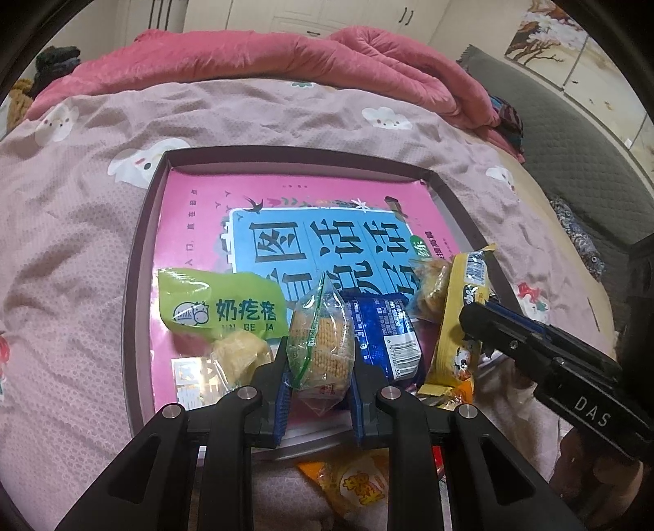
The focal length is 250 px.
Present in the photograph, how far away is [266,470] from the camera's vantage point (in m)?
0.10

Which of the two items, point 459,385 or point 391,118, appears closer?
point 459,385

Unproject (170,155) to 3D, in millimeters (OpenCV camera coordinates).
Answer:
(-131, -108, 171)

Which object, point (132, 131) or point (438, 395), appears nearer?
point (438, 395)

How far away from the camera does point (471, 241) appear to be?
0.24m

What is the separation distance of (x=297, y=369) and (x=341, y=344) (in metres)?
0.02

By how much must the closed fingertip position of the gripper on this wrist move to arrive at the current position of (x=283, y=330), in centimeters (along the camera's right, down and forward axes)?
(-2.1, -0.7, 0.6)

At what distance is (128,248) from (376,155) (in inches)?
11.35

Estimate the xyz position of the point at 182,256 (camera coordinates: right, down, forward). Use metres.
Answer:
(-0.096, -0.016, 0.155)

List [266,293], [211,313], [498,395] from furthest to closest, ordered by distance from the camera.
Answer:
1. [498,395]
2. [266,293]
3. [211,313]

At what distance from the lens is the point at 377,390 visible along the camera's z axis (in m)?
0.08

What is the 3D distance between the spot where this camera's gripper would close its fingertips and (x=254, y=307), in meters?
0.04

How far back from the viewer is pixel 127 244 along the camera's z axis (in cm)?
14.0

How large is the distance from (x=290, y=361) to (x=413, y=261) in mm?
163

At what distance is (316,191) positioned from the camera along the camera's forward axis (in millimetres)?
229

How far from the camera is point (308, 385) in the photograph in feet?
0.28

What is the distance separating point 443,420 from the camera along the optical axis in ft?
0.22

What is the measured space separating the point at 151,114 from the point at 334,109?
256 mm

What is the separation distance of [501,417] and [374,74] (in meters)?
0.76

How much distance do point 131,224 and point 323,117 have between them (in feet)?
0.89

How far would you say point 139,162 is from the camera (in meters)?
0.18

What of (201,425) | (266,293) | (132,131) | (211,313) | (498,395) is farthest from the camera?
(132,131)

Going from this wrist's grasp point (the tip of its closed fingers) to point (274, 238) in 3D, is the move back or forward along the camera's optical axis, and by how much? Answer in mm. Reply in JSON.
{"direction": "forward", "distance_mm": 56}

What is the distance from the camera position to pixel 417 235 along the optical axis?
0.24 metres

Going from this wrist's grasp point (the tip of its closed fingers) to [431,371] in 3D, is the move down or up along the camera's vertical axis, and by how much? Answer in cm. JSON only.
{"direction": "down", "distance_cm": 2.3}

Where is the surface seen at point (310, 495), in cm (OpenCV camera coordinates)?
(-0.7, 12.0, 10.2)
